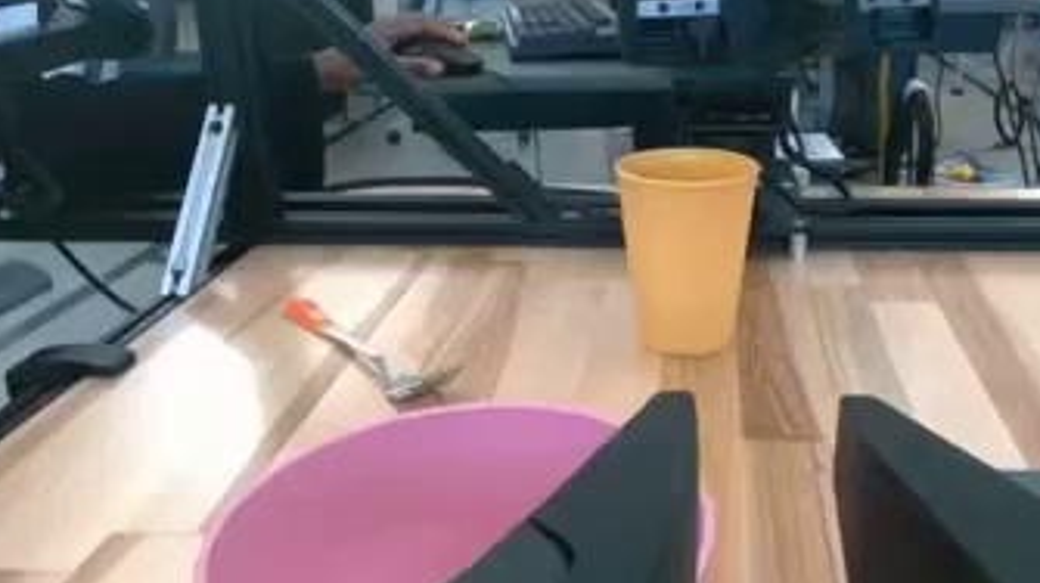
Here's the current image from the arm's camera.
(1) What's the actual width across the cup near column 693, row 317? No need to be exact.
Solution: Approximately 7 cm.
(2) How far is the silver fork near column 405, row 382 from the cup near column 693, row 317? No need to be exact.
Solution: Approximately 16 cm.
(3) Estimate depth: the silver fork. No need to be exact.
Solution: Approximately 55 cm.
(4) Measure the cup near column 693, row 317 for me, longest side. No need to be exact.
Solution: Approximately 12 cm.
